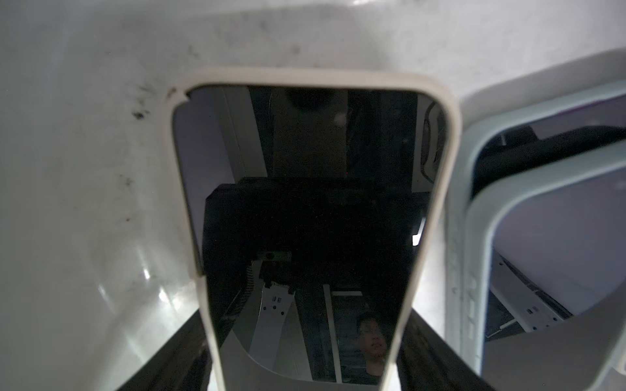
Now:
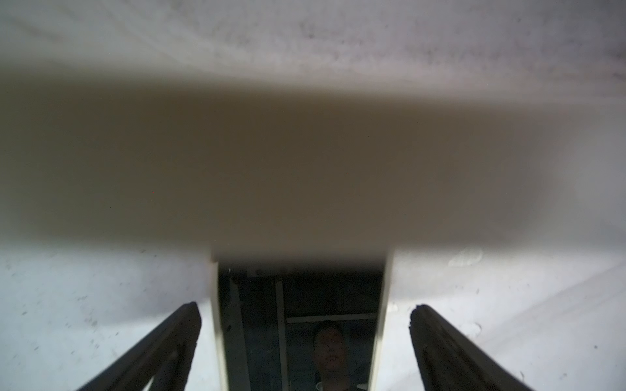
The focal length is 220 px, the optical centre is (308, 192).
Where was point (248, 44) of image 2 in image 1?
out of view
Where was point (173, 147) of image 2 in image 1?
out of view
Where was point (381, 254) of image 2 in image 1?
out of view
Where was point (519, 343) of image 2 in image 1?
out of view
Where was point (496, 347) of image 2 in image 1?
out of view
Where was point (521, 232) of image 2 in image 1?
out of view
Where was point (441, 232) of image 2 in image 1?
out of view
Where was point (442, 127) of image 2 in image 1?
out of view
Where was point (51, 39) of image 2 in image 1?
out of view
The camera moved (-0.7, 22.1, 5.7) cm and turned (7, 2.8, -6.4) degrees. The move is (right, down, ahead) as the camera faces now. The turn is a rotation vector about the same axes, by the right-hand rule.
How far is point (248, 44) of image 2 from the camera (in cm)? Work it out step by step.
Same point in image 1: out of view, so can't triangulate
Depth: about 7.5 cm
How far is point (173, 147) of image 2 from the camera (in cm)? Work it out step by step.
Same point in image 1: out of view, so can't triangulate
Depth: about 8.3 cm
